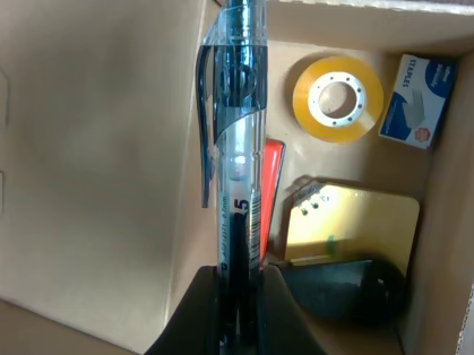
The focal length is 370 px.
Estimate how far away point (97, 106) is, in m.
0.19
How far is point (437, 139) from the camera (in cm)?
23.4
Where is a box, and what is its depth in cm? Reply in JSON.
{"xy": [425, 76], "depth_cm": 22.1}
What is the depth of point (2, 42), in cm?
20.7
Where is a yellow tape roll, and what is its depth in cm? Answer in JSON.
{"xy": [344, 70], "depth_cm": 23.2}
